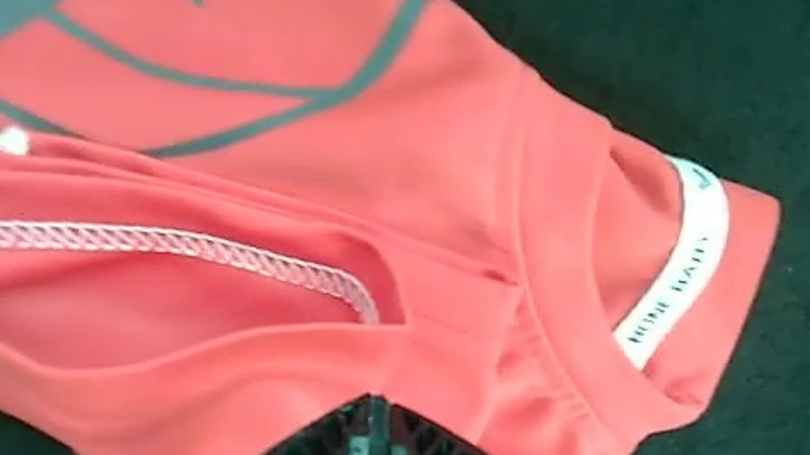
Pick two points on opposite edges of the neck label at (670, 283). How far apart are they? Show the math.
Real size ~ 4.1 cm
Opposite edges: (646, 364), (705, 170)
Apparent size = sqrt((705 - 646)**2 + (364 - 170)**2) = 203 px
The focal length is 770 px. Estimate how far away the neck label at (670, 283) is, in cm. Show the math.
Distance = focal length * real size / apparent size = 770 * 4.1 / 203 = 15.6 cm
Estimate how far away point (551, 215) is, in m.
0.15
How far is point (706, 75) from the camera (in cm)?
16.4
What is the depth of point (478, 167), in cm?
14.5
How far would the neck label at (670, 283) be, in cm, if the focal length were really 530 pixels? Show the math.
Distance = focal length * real size / apparent size = 530 * 4.1 / 203 = 10.7 cm
